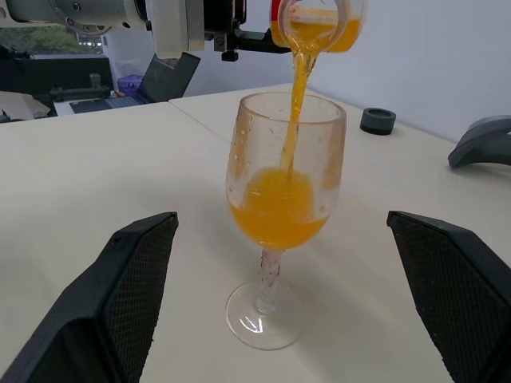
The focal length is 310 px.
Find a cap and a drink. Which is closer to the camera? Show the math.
Cap: pixel (377, 121), depth ≈ 60.9 cm
Drink: pixel (274, 215), depth ≈ 18.5 cm
Compare the depths: 18.5 < 60.9
Closer to the camera: drink
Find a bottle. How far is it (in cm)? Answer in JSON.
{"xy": [316, 23], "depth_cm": 19.1}
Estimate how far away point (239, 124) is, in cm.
18.1
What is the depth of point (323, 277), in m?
0.295
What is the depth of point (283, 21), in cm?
19.3
